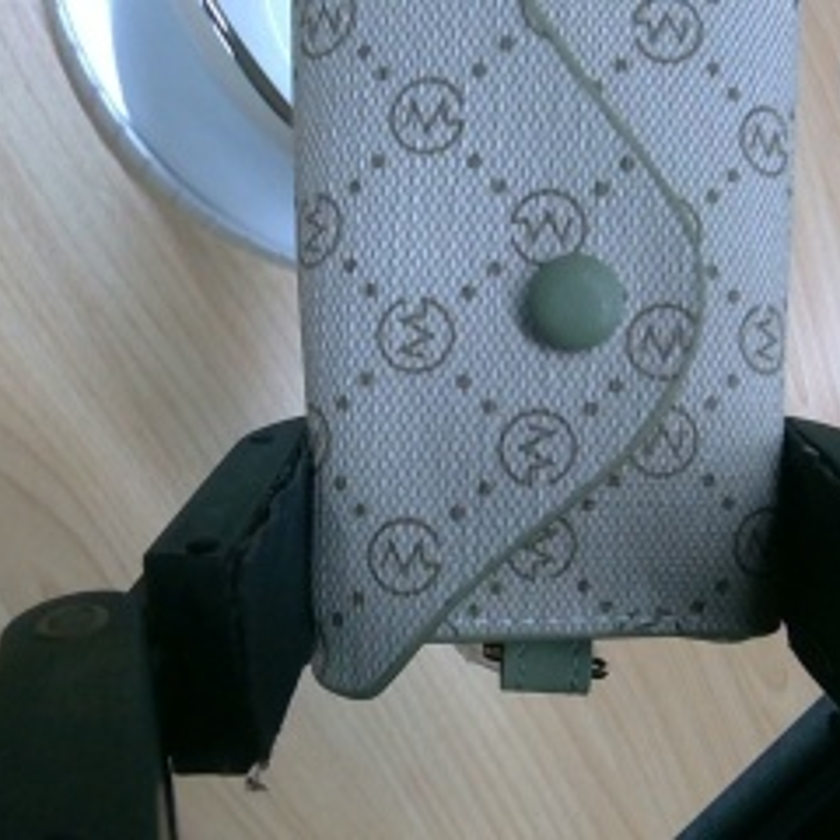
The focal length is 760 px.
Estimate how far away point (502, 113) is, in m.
0.08
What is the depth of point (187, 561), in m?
0.06
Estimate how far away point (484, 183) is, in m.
0.08
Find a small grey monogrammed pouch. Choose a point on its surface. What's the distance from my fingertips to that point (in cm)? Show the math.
Where the fingertips would meet: at (541, 463), depth ≈ 11.2 cm
Small grey monogrammed pouch: at (547, 330), depth ≈ 7.9 cm
Forward = object depth - fingertip depth = 7.9 - 11.2 = -3.3 cm
Right of the fingertips ≈ -0.2 cm
Down from the fingertips ≈ -1.6 cm
Straight-line distance = sqrt(forward^2 + right^2 + down^2) = sqrt((-3.3)^2 + (-0.2)^2 + (-1.6)^2) = 3.7 cm
